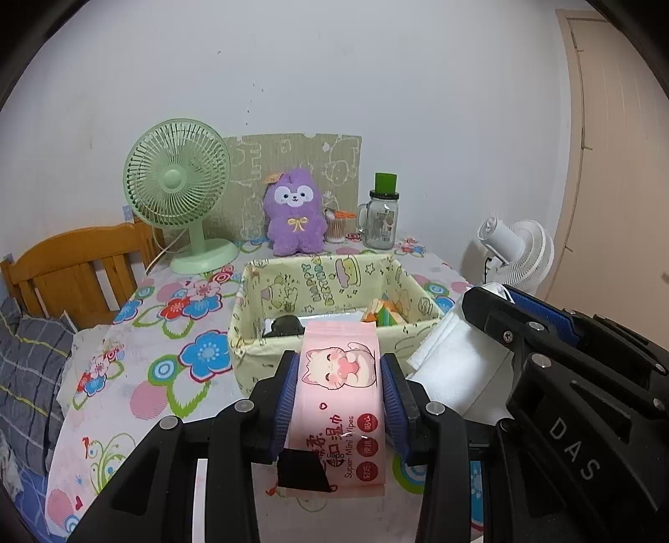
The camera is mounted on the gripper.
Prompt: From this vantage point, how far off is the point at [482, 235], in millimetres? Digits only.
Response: 720

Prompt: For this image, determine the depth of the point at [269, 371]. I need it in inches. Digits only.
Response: 7.9

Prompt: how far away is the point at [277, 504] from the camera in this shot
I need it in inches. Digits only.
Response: 6.0

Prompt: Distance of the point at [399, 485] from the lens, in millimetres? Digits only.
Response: 171

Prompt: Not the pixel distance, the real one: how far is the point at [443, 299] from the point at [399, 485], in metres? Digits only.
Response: 0.333

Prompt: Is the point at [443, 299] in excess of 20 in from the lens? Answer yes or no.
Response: no

